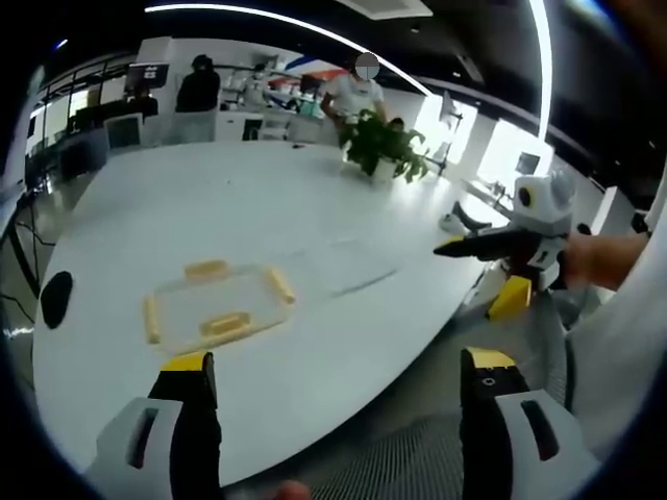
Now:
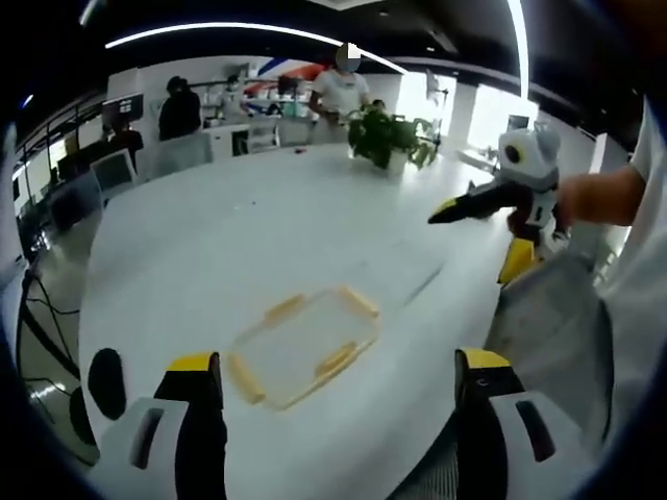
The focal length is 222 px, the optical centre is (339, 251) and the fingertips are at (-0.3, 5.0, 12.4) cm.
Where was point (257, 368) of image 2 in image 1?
[164, 316]
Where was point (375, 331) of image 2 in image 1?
[285, 314]
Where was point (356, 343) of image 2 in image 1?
[254, 317]
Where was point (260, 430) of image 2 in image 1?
[145, 367]
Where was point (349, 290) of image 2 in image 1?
[273, 272]
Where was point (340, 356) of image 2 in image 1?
[227, 322]
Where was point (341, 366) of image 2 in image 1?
[235, 334]
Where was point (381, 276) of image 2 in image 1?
[317, 267]
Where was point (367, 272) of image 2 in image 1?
[304, 260]
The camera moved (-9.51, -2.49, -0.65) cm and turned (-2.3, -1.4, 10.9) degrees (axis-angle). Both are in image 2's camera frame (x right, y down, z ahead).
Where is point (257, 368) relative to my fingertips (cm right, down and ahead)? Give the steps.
In image 1: (164, 316)
Lens distortion: too large to triangulate
Depth ~ 21.6 cm
Right of the camera ~ -9.3 cm
Down from the camera ~ 13.4 cm
From the fingertips = (right, down, depth) - fingertips = (-9.3, 13.4, 21.6) - (-0.3, 5.0, 12.4) = (-9.0, 8.4, 9.2) cm
If I closed now, would that point be between the fingertips? no
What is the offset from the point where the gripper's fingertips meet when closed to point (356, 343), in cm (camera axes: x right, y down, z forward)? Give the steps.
In image 1: (254, 317)
Lens distortion: too large to triangulate
Depth ~ 26.1 cm
Right of the camera ~ 2.2 cm
Down from the camera ~ 11.6 cm
From the fingertips = (right, down, depth) - fingertips = (2.2, 11.6, 26.1) - (-0.3, 5.0, 12.4) = (2.5, 6.6, 13.7) cm
If I closed now, would that point be between the fingertips? no
